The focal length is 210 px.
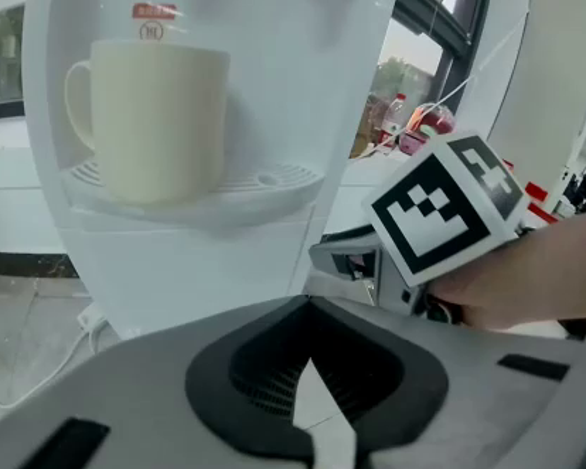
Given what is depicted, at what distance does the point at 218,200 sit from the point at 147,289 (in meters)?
0.168

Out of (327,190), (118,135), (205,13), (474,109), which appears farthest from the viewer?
(474,109)

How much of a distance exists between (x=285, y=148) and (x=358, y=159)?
1.600ft

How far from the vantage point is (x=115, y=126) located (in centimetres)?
8.1

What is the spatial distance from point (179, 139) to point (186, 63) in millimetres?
39

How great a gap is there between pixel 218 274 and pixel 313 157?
7.03 inches

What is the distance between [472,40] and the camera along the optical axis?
641mm

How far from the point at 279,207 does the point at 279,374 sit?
0.494ft

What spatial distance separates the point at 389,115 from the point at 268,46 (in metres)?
0.662

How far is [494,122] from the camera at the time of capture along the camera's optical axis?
28.58 inches

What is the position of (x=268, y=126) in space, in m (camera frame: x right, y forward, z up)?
(-0.025, 0.189, 0.103)

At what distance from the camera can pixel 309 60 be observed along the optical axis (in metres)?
0.154

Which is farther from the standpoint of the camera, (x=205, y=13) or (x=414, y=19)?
(x=414, y=19)

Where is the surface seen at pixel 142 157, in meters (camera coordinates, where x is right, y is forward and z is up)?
(-0.080, 0.095, 0.037)

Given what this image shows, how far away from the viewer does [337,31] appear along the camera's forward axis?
13.7 cm

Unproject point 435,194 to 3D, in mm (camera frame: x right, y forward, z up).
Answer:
(77, 101, 19)

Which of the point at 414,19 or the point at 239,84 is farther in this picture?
the point at 414,19

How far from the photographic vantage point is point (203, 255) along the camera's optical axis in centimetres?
23.0

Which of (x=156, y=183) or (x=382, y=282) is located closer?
(x=156, y=183)

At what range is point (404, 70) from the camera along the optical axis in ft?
2.793

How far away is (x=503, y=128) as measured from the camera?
0.696 metres

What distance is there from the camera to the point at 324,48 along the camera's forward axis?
14.8cm

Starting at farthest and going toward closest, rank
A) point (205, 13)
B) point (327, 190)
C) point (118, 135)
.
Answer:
1. point (327, 190)
2. point (205, 13)
3. point (118, 135)
